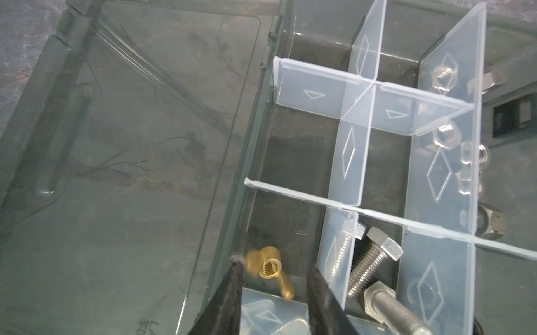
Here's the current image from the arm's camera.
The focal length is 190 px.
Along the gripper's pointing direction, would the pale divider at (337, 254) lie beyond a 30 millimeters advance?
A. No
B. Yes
A.
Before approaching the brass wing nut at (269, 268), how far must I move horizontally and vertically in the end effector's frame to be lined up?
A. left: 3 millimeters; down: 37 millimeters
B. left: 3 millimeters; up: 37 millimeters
A.
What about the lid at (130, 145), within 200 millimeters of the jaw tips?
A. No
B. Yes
B.
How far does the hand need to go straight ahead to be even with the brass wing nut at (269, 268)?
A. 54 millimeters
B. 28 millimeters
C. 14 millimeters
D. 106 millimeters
B.
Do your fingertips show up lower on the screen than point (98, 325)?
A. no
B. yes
A.
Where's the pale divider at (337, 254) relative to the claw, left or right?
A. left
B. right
B.
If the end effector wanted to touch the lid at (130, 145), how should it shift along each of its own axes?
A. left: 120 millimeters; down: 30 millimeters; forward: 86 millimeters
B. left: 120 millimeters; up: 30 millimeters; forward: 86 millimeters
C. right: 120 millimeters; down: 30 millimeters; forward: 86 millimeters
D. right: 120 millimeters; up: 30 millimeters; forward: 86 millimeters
B.
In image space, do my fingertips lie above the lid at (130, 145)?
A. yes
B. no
B.
